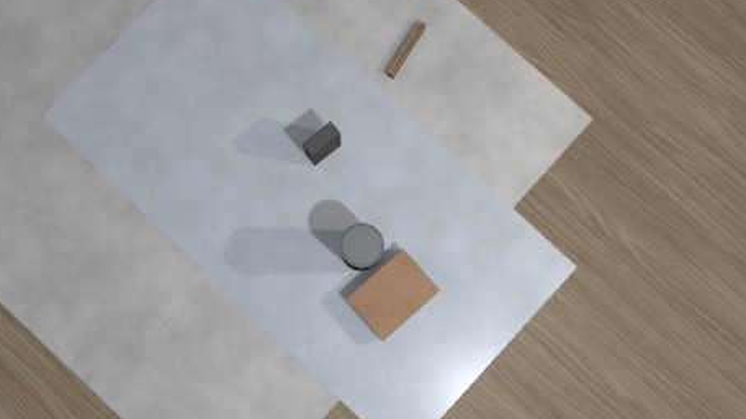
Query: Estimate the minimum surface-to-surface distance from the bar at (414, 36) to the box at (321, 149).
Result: ~11 centimeters
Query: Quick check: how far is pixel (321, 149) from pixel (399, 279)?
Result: ~20 centimeters
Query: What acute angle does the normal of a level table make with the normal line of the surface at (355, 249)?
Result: ~1°
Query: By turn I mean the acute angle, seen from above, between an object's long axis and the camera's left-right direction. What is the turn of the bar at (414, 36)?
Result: ~58°
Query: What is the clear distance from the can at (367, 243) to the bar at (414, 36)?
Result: ~21 centimeters
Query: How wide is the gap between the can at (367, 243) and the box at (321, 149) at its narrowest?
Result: ~10 centimeters
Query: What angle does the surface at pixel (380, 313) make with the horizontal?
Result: ~0°
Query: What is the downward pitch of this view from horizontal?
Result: ~84°
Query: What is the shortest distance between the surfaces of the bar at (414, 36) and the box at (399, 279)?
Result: ~23 centimeters
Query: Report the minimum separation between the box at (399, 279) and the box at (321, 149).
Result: ~16 centimeters
